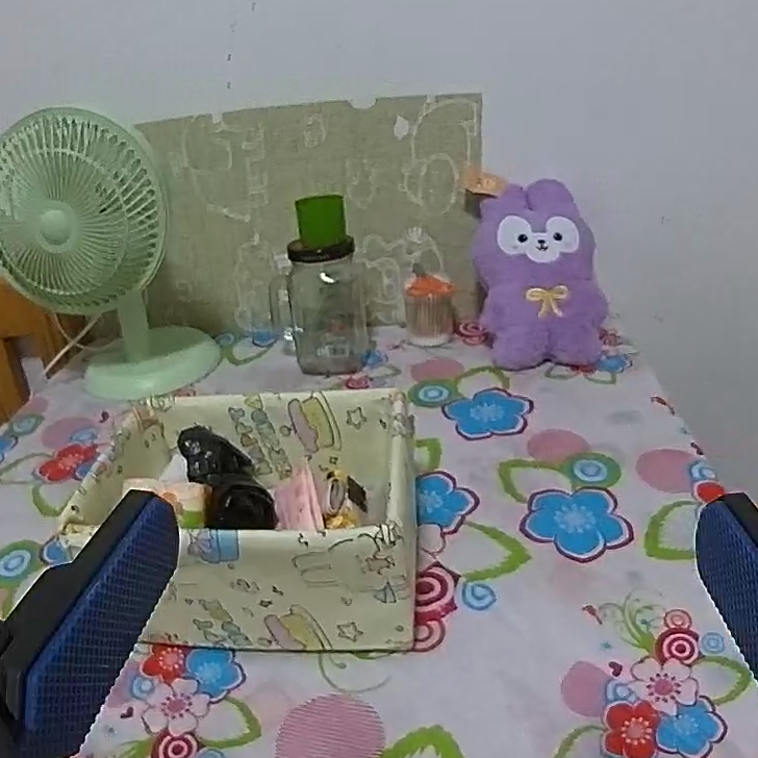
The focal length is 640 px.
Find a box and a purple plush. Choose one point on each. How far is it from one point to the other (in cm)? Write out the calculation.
Box: at (246, 587), depth ~ 31.3 cm
Purple plush: at (535, 249), depth ~ 68.8 cm
Gap in the image plane ~ 30.3 cm
Depth gap = 68.8 - 31.3 = 37.5 cm
Straight-line distance = sqrt(gap in the image plane**2 + depth gap**2) = sqrt(30.3**2 + 37.5**2) = 48.2 cm
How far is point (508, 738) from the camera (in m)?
0.278
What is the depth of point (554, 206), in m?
0.725
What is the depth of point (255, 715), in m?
0.293
